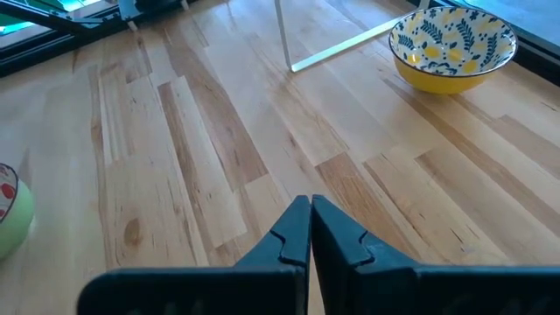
Question: How far sideways, vertically and forward or back is the bowl at 451,43 from the tool tip in cm?
Answer: right by 18.7 / up by 6.6 / forward by 26.8

